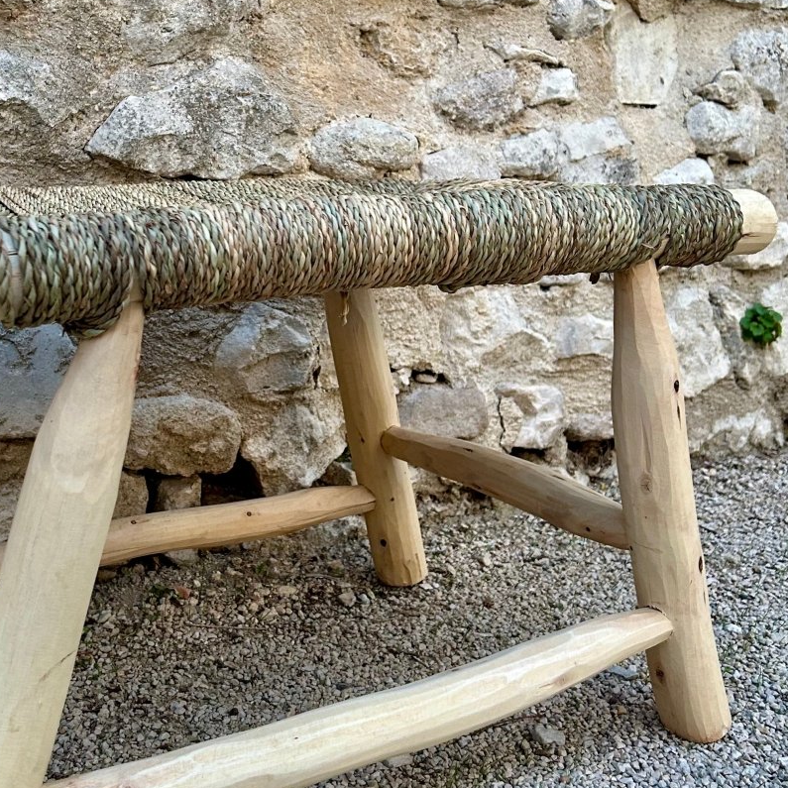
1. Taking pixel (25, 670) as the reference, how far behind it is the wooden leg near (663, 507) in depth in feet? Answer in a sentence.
The front-to-back separation from pixel (25, 670) back to the wooden leg near (663, 507) is 0.8 ft.
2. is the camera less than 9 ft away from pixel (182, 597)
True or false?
True
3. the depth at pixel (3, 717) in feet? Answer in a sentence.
The distance between the camera and pixel (3, 717) comes out to 3.3 ft.
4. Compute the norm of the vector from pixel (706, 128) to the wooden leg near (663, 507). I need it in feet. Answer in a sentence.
Going straight from pixel (706, 128) to the wooden leg near (663, 507) covers 2.4 ft.
